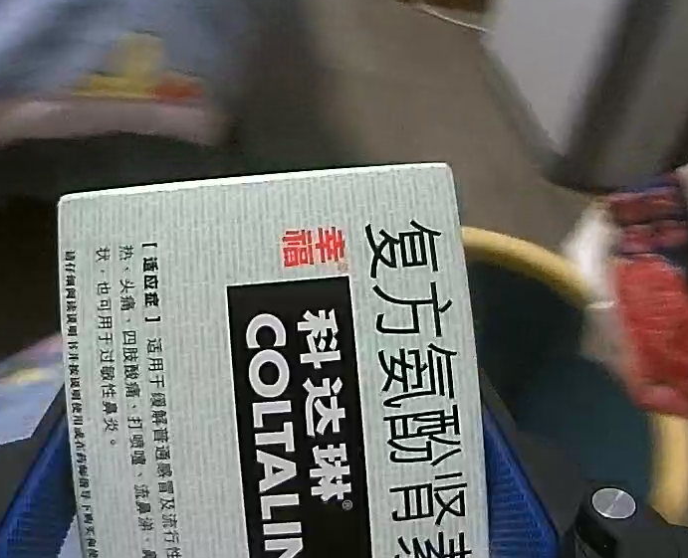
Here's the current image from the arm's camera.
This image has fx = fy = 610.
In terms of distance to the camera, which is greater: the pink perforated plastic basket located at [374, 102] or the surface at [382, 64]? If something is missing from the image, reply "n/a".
n/a
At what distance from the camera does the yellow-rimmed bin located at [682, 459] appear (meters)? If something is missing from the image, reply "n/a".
About 0.31 meters
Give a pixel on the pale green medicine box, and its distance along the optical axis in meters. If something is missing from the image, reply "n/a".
[279, 468], 0.09 meters
